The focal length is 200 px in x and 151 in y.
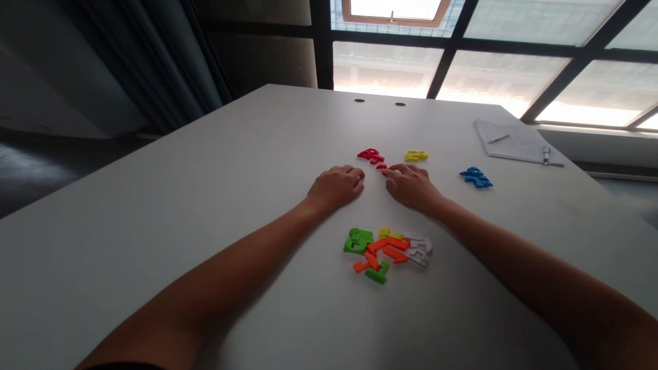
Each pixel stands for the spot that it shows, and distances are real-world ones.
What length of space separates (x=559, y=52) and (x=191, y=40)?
7.545 feet

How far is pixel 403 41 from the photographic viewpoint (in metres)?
1.080

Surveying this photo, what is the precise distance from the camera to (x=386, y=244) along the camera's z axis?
0.347 m

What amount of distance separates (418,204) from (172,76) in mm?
1850

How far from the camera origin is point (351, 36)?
3.601 ft

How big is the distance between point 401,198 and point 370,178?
4.27 inches

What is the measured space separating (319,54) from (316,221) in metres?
1.538

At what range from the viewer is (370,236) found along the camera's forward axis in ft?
1.185

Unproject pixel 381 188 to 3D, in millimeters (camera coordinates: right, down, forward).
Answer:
(122, 9, 455)

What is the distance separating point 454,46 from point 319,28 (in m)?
0.830

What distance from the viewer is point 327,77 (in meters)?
1.362

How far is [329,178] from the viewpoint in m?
0.417

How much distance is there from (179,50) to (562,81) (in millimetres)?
2537

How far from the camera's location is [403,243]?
1.127 ft

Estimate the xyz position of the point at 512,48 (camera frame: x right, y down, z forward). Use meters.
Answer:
(1.119, -1.115, 0.960)

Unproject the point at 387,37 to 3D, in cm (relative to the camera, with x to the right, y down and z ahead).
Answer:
(35.8, -121.9, 107.6)

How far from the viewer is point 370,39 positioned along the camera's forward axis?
110.5 centimetres

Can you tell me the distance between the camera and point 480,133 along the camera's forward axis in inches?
25.01
